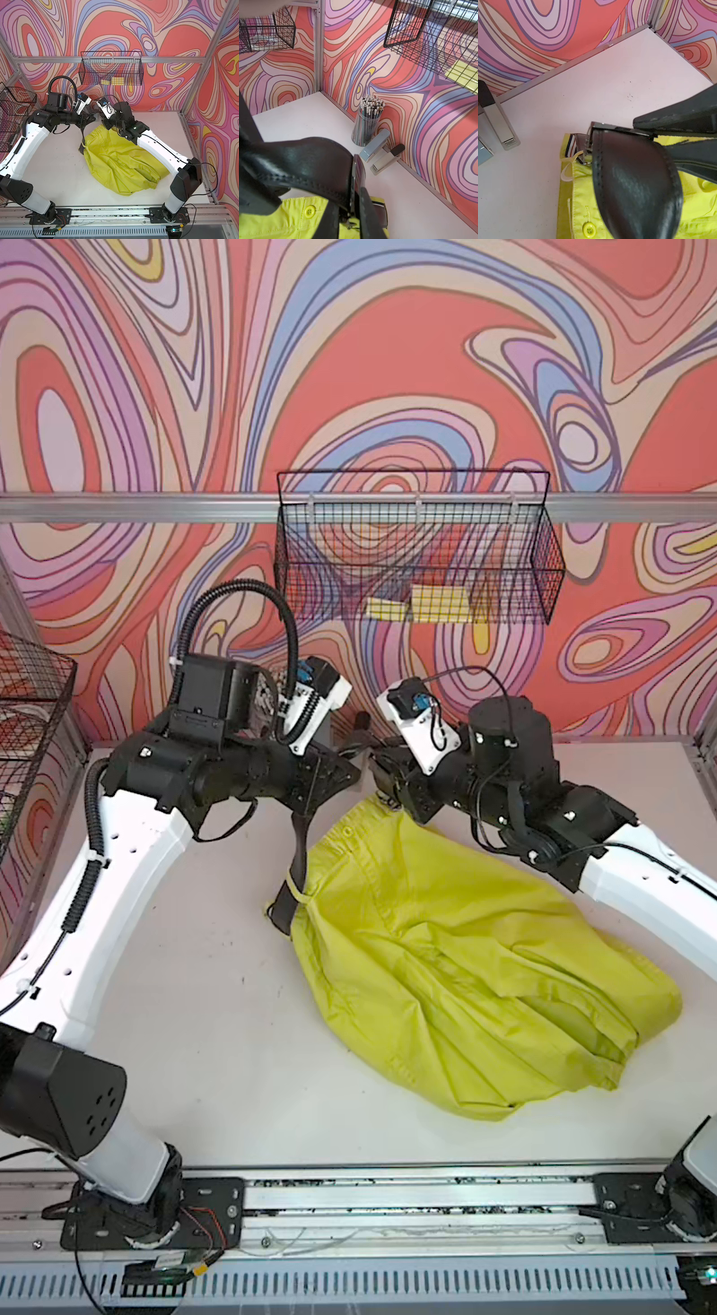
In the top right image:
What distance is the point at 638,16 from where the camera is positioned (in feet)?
2.388

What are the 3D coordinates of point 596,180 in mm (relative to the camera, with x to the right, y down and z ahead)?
(0, 25, 80)

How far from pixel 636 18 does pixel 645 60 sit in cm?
18.1

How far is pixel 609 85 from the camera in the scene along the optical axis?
0.592 meters

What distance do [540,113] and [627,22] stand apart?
455mm

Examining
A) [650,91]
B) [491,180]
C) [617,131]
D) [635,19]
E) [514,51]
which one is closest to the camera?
[617,131]

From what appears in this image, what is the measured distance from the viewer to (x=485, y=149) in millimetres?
426

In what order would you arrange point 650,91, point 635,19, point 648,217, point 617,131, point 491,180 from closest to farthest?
point 648,217 < point 617,131 < point 491,180 < point 650,91 < point 635,19

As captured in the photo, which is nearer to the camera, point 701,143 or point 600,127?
point 701,143

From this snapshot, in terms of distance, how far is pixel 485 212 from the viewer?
1.319ft

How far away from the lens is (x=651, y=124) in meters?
0.102

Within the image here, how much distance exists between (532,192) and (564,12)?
42.3 centimetres

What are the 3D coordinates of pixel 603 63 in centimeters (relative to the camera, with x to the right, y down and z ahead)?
(2.6, -17.3, 63.5)

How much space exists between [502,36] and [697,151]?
0.499 meters

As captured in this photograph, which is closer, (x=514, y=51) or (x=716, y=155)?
(x=716, y=155)

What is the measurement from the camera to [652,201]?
0.225 feet

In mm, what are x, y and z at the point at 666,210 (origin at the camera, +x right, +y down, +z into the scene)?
(27, 33, 66)

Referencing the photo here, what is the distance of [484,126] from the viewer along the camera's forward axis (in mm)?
493

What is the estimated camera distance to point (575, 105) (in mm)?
545

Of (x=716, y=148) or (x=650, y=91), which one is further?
(x=650, y=91)

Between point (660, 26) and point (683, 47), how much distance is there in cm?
13.7

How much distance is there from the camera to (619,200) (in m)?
0.072

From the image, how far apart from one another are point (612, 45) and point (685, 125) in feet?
2.076
